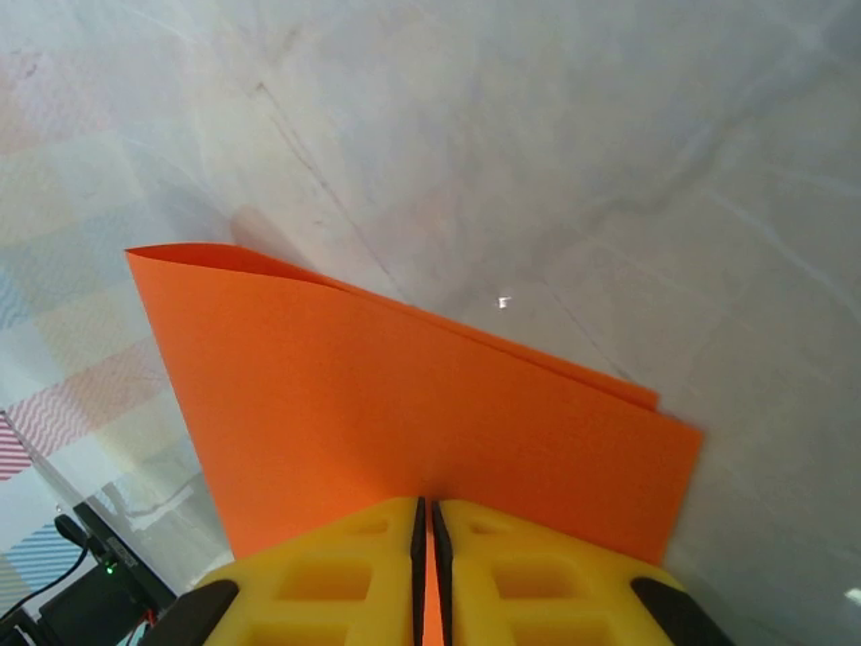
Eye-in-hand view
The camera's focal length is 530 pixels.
To line up with the orange paper near [332, 397], the gripper must shift left.
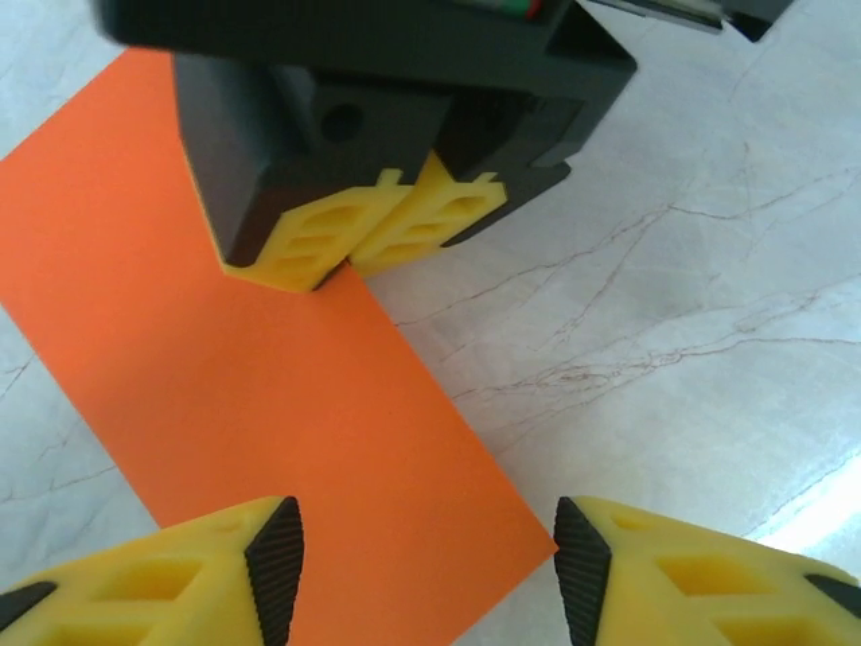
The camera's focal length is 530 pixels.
To line up with the orange paper near [229, 390], the gripper must shift left.
